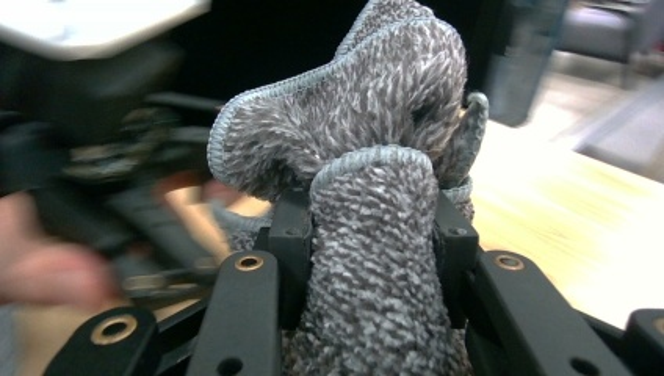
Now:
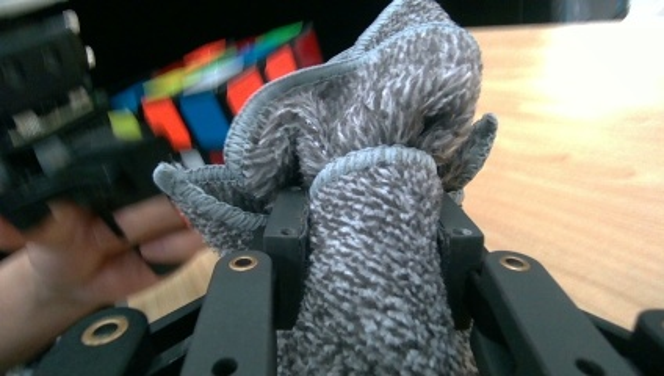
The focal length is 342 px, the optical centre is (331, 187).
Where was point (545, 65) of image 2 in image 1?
[495, 159]
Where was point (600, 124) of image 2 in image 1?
[534, 229]
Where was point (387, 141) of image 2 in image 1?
moved
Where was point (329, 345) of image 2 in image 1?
moved
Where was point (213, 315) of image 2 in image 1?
on the gripper
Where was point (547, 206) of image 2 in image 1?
hidden
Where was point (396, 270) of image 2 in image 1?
moved
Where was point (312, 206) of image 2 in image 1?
moved
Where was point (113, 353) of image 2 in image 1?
on the gripper
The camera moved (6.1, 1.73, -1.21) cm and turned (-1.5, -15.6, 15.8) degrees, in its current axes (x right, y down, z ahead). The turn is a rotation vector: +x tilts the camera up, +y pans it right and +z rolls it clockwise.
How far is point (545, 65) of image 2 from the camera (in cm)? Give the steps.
Match in image 1: (495, 159)
Lens distortion: small
Without the rotation = (495, 159) rotated by (1.5, 15.6, -15.8) degrees = (611, 77)
Shift in x = 611 - 545 = 66 px
Pixels from centre = 611 - 331 = 280 px
Depth = (focal length * move right - pixels from centre * move ahead) / shift = (342 * 6.1 - 280 * (-1.21)) / 66 = (2086.2 - (-338.8)) / 66 = 2425 / 66 = 36.7 cm
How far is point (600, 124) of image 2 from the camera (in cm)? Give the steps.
Match in image 1: (534, 229)
Lens distortion: small
Without the rotation = (534, 229) rotated by (1.5, 15.6, -15.8) degrees = (691, 144)
Shift in x = 691 - 600 = 91 px
Pixels from centre = 691 - 331 = 360 px
Depth = (focal length * move right - pixels from centre * move ahead) / shift = (342 * 6.1 - 360 * (-1.21)) / 91 = (2086.2 - (-435.6)) / 91 = 2521.8 / 91 = 27.7 cm
